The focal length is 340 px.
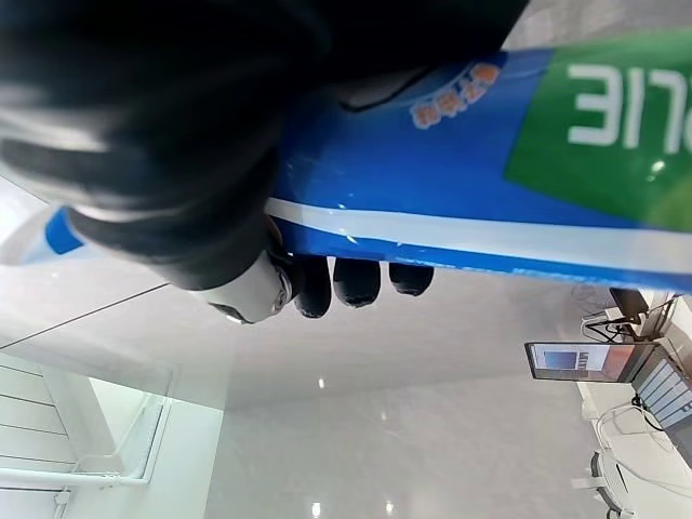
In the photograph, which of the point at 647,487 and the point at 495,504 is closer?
the point at 647,487

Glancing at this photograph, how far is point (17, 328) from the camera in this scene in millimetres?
1032

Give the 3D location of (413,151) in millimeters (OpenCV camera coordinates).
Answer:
(17, -26, 70)

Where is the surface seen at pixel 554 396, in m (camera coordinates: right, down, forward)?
(0.765, 0.407, 1.157)

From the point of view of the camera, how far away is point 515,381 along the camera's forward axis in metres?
1.230

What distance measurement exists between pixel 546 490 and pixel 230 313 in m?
1.359

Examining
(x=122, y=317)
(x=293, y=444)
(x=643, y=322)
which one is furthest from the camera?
(x=293, y=444)

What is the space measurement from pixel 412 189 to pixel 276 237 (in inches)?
1.73

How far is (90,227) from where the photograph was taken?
0.217 feet

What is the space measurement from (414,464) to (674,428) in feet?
2.592

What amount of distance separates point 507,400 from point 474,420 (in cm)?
13.7

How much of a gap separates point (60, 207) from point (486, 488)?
139.6 cm

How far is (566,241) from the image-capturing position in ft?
0.209

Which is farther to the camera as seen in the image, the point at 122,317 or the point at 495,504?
the point at 495,504

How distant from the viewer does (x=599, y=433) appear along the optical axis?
3.094 feet

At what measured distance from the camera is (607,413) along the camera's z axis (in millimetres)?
940

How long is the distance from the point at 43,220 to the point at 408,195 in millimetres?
102

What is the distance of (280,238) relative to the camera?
0.101m

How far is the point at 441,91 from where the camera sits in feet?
0.224

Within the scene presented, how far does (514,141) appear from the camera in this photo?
6.2 cm

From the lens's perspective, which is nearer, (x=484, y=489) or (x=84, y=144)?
(x=84, y=144)

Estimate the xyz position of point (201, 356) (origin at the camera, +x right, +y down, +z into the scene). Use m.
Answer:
(-0.438, 0.274, 1.169)

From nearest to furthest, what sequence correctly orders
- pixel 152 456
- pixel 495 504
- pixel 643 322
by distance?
pixel 643 322
pixel 495 504
pixel 152 456
